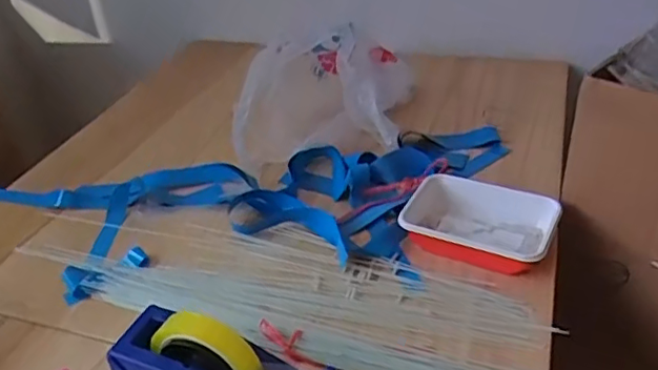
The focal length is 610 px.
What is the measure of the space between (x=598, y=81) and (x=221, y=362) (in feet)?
1.544

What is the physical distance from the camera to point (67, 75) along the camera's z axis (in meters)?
1.722

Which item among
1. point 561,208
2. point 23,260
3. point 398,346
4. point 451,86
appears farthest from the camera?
point 451,86

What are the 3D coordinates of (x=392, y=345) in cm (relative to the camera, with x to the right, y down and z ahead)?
(6.4, 16.1, 61.5)

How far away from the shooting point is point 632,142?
0.691 meters

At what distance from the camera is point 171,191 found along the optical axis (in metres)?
0.865

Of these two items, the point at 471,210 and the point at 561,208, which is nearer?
the point at 561,208

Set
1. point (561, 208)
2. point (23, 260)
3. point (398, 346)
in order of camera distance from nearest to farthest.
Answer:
point (398, 346), point (561, 208), point (23, 260)

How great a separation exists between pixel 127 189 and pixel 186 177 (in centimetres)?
8.3

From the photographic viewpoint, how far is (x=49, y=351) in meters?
0.652

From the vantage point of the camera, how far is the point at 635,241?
685 millimetres

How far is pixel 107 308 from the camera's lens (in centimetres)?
69.2

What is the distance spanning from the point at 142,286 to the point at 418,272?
0.321m

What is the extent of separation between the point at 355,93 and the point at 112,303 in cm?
42.2

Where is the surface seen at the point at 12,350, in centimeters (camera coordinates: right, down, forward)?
(-34.0, 17.8, 65.6)

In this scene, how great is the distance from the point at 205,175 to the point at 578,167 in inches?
19.86

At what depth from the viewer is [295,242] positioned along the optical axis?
29.82 inches

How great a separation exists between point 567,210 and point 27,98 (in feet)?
4.956

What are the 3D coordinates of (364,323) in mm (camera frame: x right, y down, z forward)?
(37, 145, 640)

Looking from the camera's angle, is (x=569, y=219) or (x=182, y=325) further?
(x=569, y=219)

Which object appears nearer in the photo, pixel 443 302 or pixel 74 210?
pixel 443 302

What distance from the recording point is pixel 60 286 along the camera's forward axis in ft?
2.368

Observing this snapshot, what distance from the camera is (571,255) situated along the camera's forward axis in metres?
0.733
